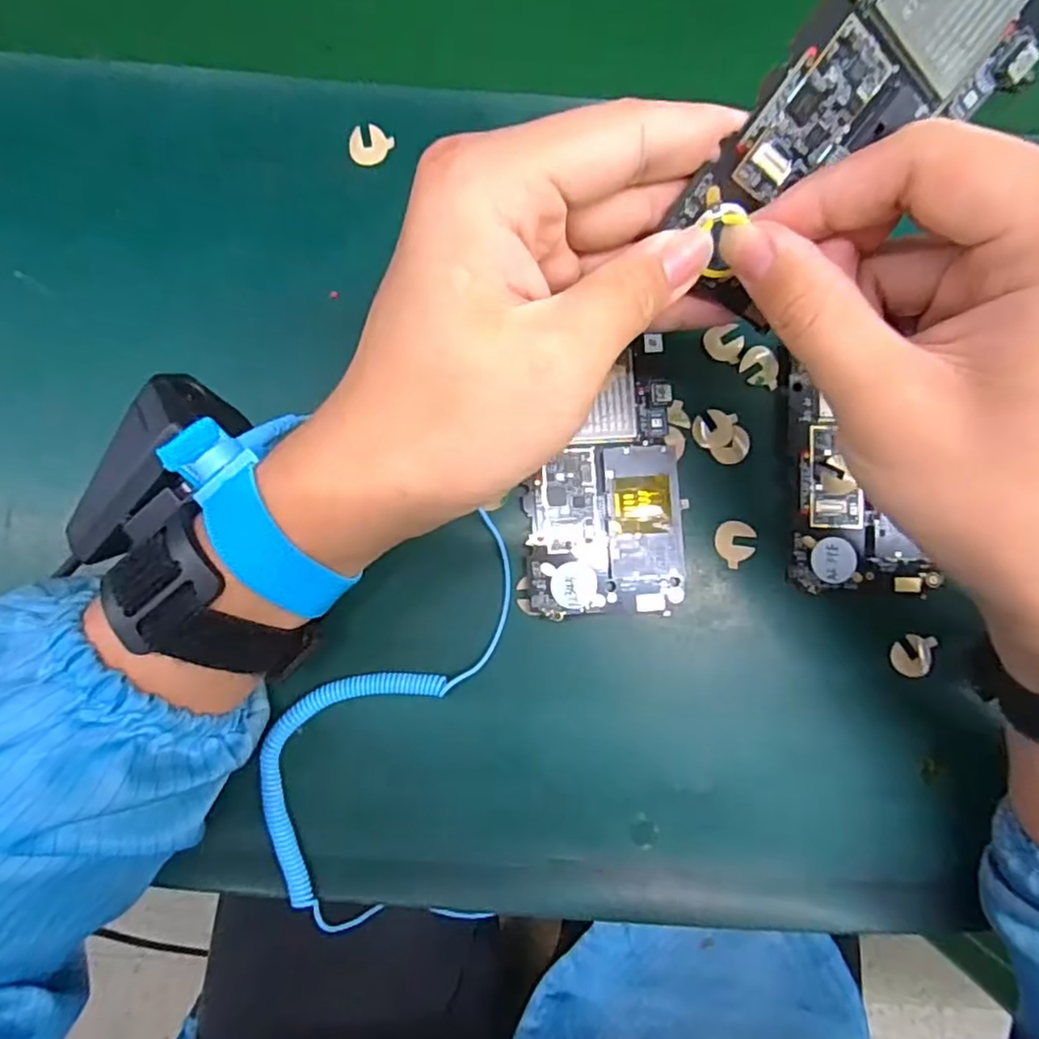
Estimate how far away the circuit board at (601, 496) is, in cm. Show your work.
Edges: (650, 335), (663, 616)
Actual size ≈ 12.2 cm
Apparent size = √((663 - 650)² + (616 - 335)²) = 281 px
Focal length ≈ 640 px
Depth = focal length · actual size / apparent size = 640 · 12.2 / 281 = 27.8 cm
